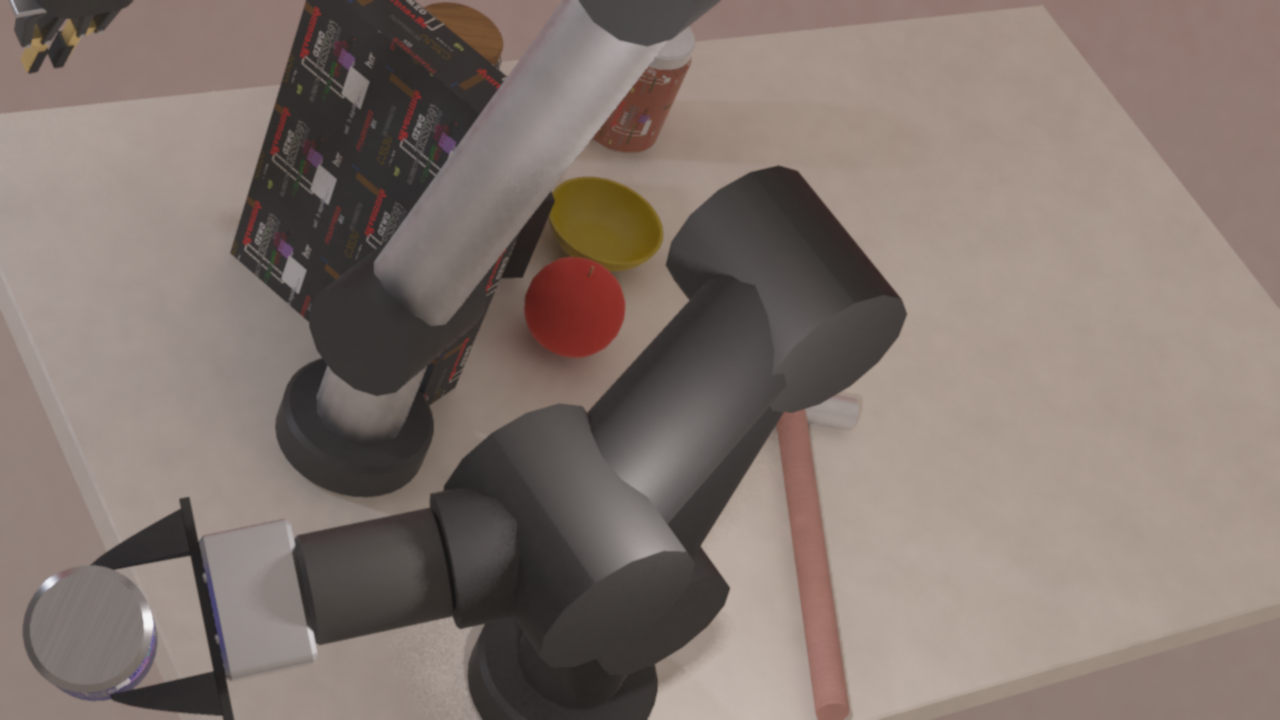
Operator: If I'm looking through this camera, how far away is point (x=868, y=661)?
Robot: 6ft.
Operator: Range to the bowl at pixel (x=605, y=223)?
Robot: 7ft.
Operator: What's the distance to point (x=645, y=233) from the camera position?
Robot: 7ft.
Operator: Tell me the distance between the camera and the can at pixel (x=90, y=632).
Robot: 4ft.
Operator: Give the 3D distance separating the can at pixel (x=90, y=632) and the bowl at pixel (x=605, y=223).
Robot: 3ft.
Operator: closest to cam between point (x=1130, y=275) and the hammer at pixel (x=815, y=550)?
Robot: The hammer at pixel (x=815, y=550).
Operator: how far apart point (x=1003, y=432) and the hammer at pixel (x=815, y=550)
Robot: 1ft.
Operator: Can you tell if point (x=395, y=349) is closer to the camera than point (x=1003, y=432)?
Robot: Yep.
